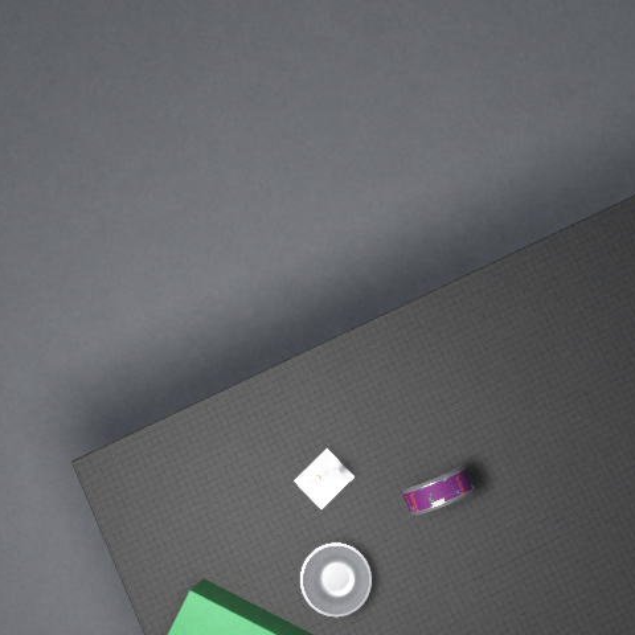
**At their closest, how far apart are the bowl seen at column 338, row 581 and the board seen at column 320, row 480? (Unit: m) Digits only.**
0.045

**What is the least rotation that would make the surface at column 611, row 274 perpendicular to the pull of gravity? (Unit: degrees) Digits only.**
0

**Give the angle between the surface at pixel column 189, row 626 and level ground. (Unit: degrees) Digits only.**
0

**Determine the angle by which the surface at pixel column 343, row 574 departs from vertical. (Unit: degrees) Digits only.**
90

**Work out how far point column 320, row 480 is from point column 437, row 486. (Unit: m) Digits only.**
0.155

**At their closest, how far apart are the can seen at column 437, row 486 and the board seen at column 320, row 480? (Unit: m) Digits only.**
0.067

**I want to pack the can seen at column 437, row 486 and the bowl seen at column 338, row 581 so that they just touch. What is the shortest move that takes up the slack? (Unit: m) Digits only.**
0.080

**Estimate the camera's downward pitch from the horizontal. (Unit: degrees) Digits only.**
81

